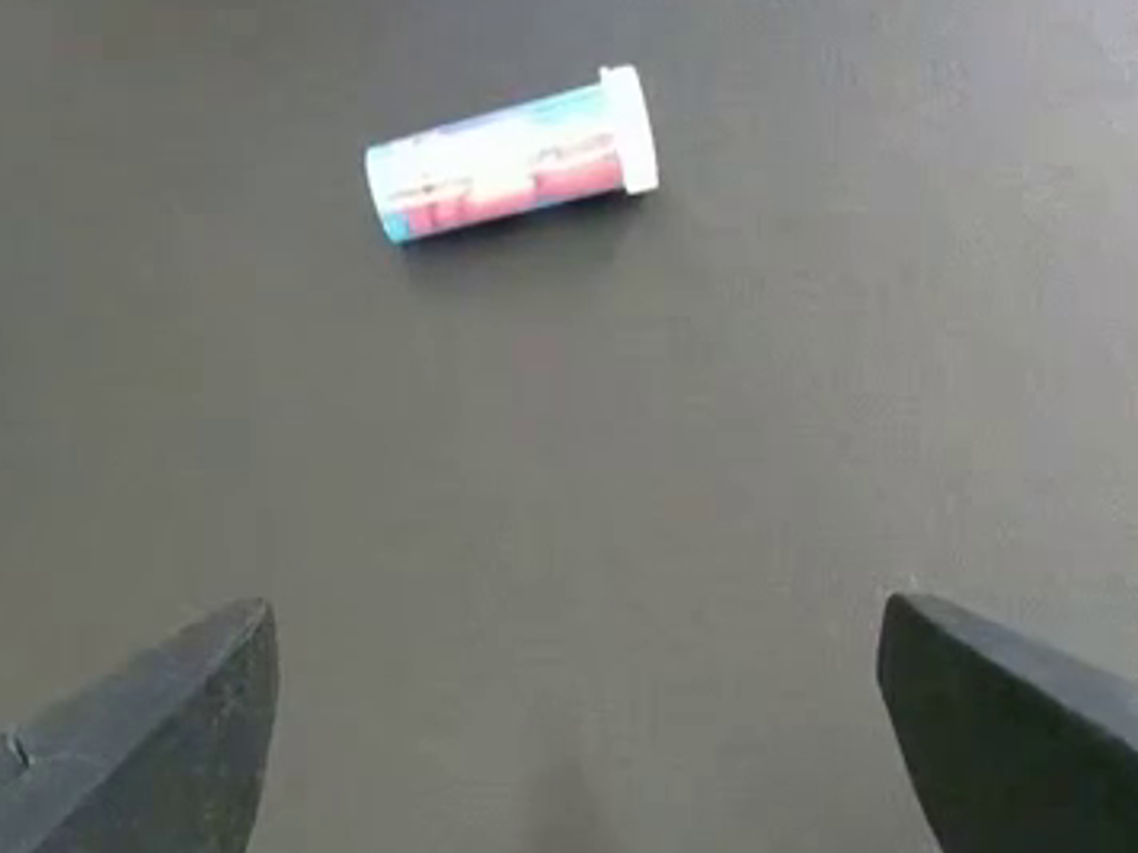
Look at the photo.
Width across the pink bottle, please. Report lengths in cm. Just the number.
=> 2.3
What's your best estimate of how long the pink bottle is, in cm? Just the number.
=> 6.3
